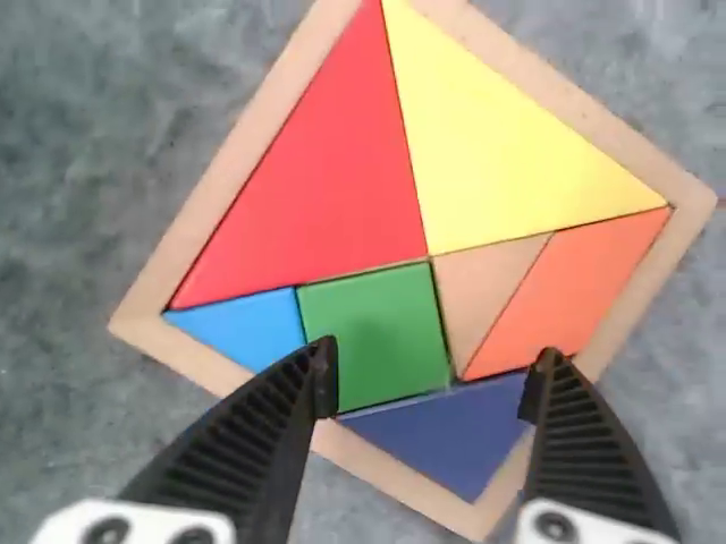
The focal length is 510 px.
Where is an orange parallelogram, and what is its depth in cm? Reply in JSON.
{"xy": [579, 285], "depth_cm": 14.3}
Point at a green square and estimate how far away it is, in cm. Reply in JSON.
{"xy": [374, 328], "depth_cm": 14.0}
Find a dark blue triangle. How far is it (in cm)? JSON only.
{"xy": [455, 436], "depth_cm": 14.5}
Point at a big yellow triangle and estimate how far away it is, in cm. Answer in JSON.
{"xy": [498, 149], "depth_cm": 13.8}
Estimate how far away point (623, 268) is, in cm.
14.3
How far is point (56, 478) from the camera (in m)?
0.144
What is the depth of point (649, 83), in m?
0.149
